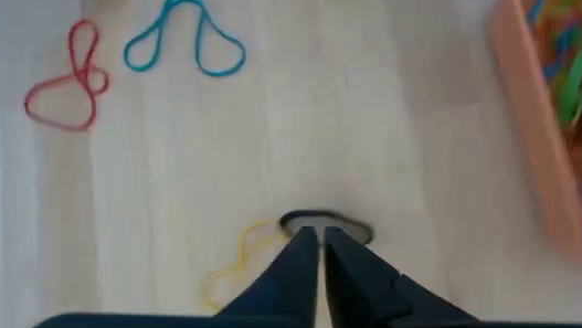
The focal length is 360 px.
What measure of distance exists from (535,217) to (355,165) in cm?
11.2

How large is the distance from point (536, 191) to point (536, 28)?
10.3 centimetres

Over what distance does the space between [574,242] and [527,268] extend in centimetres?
4.2

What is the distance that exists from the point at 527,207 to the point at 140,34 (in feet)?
0.974

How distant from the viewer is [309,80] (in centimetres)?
25.5

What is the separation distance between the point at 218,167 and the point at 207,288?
0.276ft

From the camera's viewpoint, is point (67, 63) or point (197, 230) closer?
point (197, 230)

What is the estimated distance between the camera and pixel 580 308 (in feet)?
0.685

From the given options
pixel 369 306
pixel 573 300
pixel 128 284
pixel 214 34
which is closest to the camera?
pixel 369 306

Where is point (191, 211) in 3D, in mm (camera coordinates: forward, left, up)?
(249, 70, -34)

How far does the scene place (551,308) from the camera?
210 millimetres

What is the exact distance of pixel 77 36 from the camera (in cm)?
28.7

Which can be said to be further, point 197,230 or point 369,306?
point 197,230

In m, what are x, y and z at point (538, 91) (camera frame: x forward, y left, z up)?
(0.185, -0.124, 0.036)

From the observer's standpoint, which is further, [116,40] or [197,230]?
[116,40]

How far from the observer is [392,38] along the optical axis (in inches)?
9.96

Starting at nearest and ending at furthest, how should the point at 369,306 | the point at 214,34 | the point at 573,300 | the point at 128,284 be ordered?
the point at 369,306
the point at 573,300
the point at 128,284
the point at 214,34

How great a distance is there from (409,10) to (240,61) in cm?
12.3

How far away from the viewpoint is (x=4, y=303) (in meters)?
0.254

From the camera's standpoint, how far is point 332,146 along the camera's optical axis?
0.245 meters

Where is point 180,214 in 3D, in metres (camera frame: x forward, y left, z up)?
(0.249, 0.079, -0.036)

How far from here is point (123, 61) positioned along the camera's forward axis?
0.277 m

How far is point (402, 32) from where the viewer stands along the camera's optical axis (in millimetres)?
253
